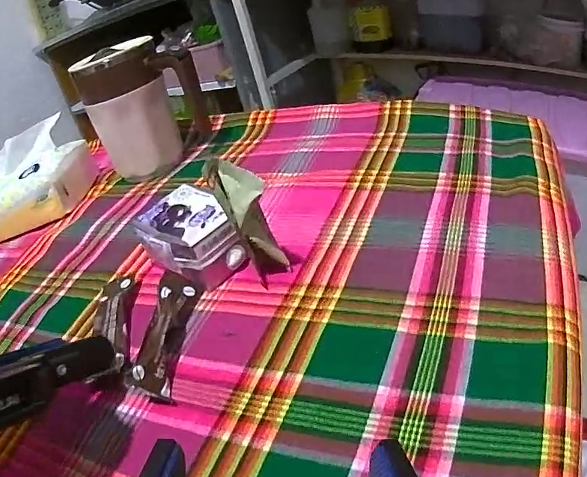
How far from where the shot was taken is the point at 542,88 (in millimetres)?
971

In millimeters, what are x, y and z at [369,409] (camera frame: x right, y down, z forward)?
(34, 73, 188)

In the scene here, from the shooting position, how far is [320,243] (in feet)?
0.969

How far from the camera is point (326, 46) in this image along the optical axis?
119.9 centimetres

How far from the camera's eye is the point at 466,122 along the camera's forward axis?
40.2 cm

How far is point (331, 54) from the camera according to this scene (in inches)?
47.64

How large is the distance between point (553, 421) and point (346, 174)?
0.244m

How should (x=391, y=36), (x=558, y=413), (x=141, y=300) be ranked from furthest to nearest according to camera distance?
(x=391, y=36), (x=141, y=300), (x=558, y=413)

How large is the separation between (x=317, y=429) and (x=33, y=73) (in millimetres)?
1506

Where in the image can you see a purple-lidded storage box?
(561,149)

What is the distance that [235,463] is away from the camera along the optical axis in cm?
17.9

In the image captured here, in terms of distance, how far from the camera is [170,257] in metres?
0.279

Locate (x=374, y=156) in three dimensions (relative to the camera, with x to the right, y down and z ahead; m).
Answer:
(0.067, -0.070, 0.379)

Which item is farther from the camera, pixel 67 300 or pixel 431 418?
pixel 67 300

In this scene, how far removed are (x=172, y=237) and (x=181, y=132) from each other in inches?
10.76

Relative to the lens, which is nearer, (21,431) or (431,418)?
(431,418)

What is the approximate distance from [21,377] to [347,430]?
0.440ft

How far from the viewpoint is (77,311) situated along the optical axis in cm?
29.8
